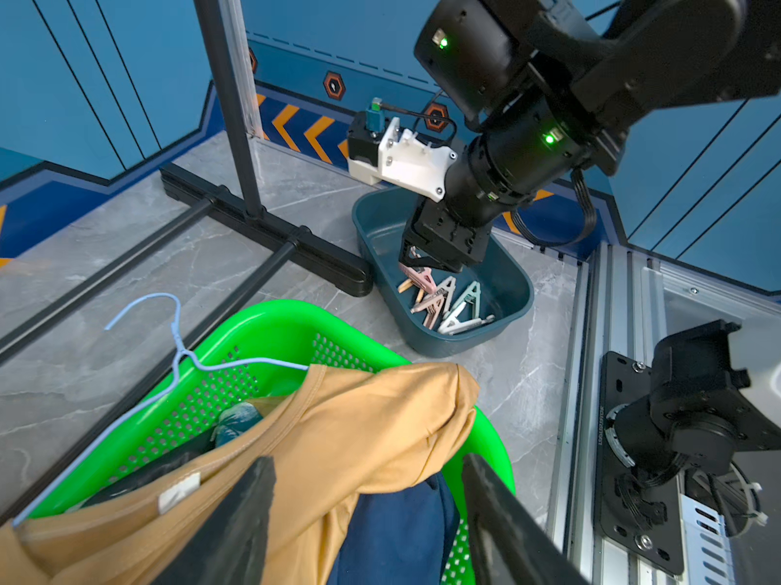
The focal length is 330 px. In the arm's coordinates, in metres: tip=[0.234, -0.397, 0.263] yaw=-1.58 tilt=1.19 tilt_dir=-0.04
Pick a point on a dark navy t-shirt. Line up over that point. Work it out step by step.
Dark navy t-shirt: at (394, 527)
Going straight down, the gripper lands at: (353, 539)
Gap right in the image ≈ 0.027 m
Gap up in the image ≈ 0.005 m
Image right, in the arm's axes = (cos(yaw), sin(yaw)) = (cos(-1.58), sin(-1.58)) = (-0.009, -1.000)
Image up, in the arm's axes = (-sin(yaw), cos(yaw)) = (1.000, -0.009)
Move = gap right × image right + gap up × image up = 0.027 × (-0.009, -1.000) + 0.005 × (1.000, -0.009) = (0.005, -0.027) m
New position = tip + move = (0.234, -0.397) + (0.005, -0.027) = (0.239, -0.424) m
Distance to move = √(0.005² + (-0.027)²) = 0.027 m
Already lined up (within 0.02 m)? 0.027 ≥ 0.02, so no
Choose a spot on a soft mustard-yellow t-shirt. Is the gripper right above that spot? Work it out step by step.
Soft mustard-yellow t-shirt: at (369, 415)
Going straight down, the gripper lands at: (353, 539)
Gap right in the image ≈ 0.008 m
Gap up in the image ≈ 0.065 m
Image right, in the arm's axes = (cos(yaw), sin(yaw)) = (cos(-1.58), sin(-1.58)) = (-0.009, -1.000)
Image up, in the arm's axes = (-sin(yaw), cos(yaw)) = (1.000, -0.009)
Move = gap right × image right + gap up × image up = 0.008 × (-0.009, -1.000) + 0.065 × (1.000, -0.009) = (0.065, -0.009) m
New position = tip + move = (0.234, -0.397) + (0.065, -0.009) = (0.299, -0.406) m
Distance to move = √(0.065² + (-0.009)²) = 0.066 m
Lined up (within 0.02 m)? 0.066 ≥ 0.02, so no
